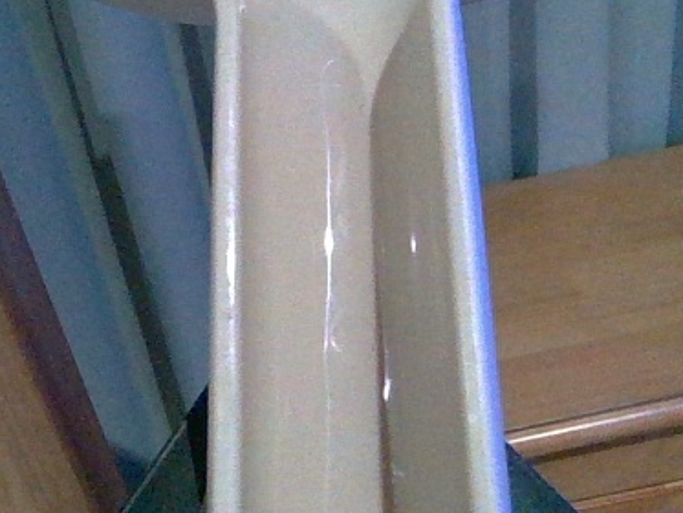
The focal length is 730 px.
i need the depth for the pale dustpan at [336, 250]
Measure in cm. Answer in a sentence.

The image puts the pale dustpan at [336, 250] at a depth of 9.1 cm.

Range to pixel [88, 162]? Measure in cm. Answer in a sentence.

In this image, the depth of pixel [88, 162] is roughly 79.6 cm.

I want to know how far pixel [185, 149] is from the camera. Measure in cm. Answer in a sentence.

The camera is separated from pixel [185, 149] by 79.6 cm.

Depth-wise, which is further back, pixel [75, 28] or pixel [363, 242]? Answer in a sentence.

Looking at pixel [75, 28] and pixel [363, 242], the one further back is pixel [75, 28].

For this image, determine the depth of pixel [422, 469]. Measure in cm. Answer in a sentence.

The distance from the camera to pixel [422, 469] is 7.7 cm.

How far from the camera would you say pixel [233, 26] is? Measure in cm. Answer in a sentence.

The range from the camera to pixel [233, 26] is 8.1 cm.

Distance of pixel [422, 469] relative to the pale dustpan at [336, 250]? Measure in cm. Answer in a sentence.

Going straight from the pale dustpan at [336, 250] to pixel [422, 469] covers 2.8 cm.

